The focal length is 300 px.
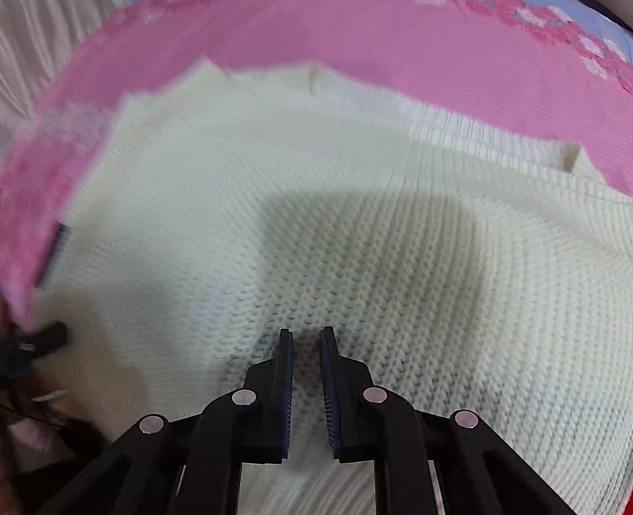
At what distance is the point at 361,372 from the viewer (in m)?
0.093

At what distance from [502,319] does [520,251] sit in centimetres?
3.7

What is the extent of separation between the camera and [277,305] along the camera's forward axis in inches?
5.14

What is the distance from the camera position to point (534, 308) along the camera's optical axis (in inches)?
4.30

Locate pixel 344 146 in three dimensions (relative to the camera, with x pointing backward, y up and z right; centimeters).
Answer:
(-16.3, 6.4, 1.7)

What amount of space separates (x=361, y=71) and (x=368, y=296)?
0.556 ft

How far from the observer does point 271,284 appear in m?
0.135

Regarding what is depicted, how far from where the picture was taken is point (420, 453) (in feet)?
0.180

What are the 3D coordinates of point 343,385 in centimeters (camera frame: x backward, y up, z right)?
(-8.6, -4.0, 0.9)

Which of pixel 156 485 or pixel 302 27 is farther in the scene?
pixel 302 27

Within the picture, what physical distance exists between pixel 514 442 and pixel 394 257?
0.340 feet

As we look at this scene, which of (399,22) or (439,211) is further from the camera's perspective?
(399,22)

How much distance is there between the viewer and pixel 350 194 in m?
0.147

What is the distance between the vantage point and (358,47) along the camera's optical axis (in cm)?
19.8

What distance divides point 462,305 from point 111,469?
0.139 meters

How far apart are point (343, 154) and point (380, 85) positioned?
75mm

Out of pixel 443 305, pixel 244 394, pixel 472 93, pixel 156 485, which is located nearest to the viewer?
pixel 156 485

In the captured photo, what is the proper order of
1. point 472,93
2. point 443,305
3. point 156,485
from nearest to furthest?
point 156,485 < point 443,305 < point 472,93

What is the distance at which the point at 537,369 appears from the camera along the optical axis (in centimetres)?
9.8

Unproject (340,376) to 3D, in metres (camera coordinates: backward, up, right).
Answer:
(-0.091, -0.038, 0.008)

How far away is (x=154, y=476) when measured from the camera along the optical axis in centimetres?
4.8

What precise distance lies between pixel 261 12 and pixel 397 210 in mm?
282

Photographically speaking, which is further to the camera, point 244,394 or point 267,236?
point 267,236
